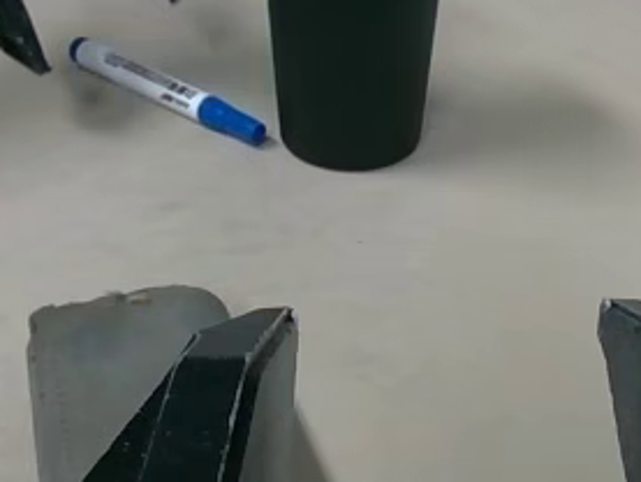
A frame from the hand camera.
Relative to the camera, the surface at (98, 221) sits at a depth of 31.5 cm.
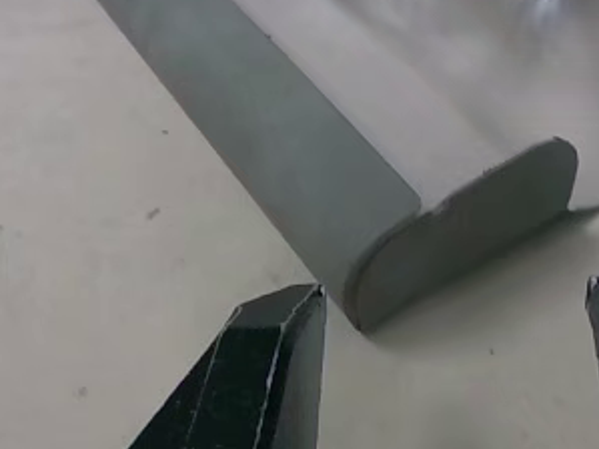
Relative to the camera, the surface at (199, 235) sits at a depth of 17.5 cm.
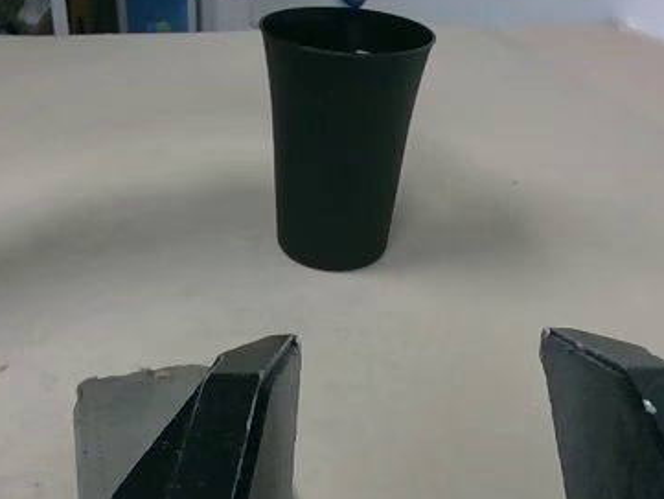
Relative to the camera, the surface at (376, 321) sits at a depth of 32.3 cm.
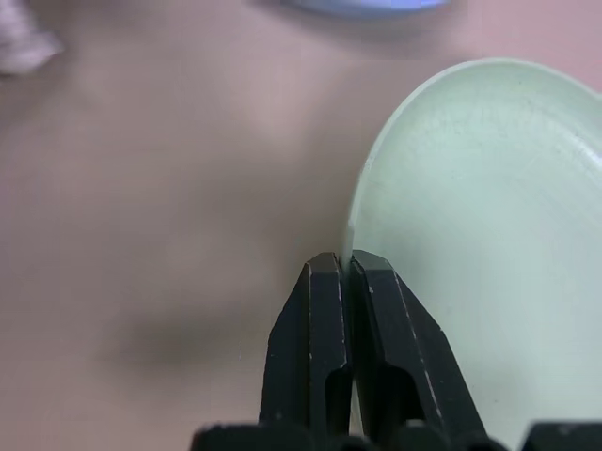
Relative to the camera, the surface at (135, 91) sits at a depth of 12.9 cm.
